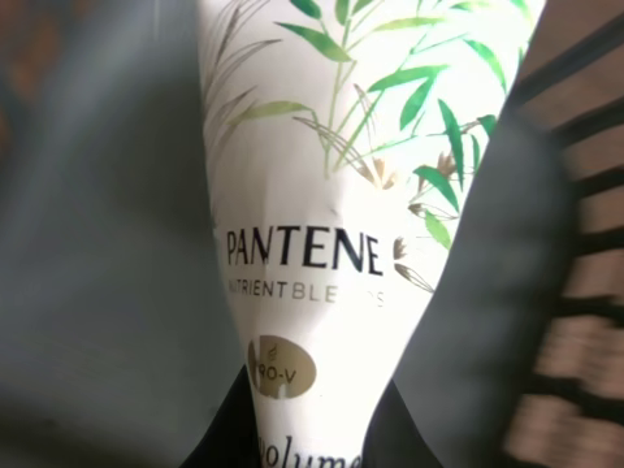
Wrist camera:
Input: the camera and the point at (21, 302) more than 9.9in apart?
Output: Nope.
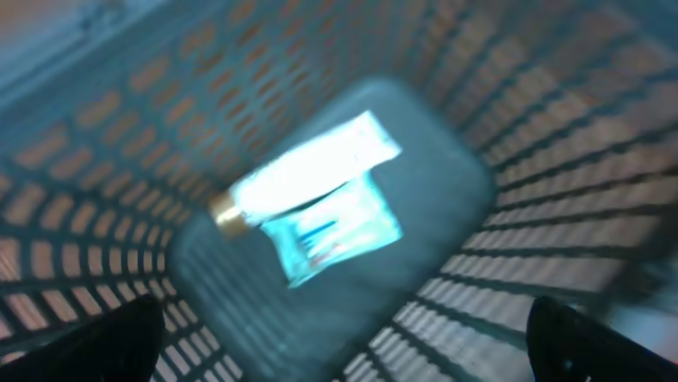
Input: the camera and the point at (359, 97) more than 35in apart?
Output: Nope.
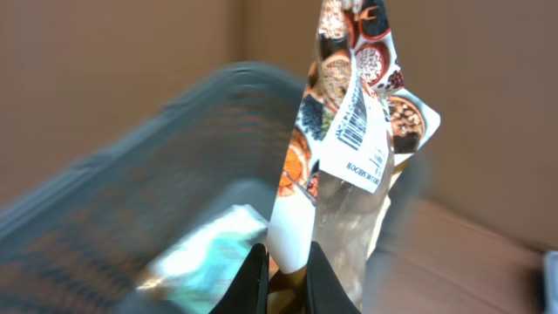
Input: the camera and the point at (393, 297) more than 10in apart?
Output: Yep.
